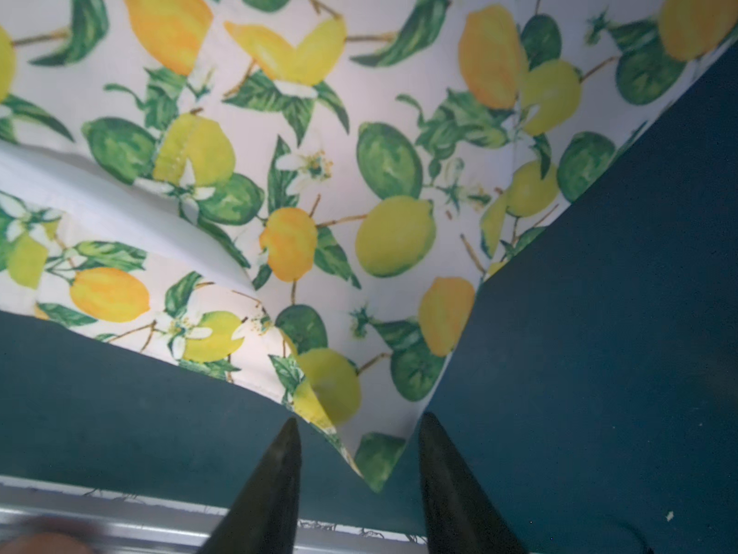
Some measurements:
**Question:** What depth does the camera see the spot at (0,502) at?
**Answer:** Approximately 13.6 centimetres.

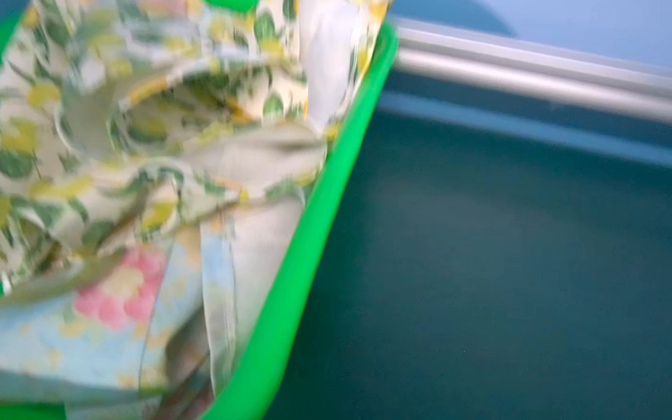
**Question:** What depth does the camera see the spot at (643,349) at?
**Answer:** Approximately 19.9 centimetres.

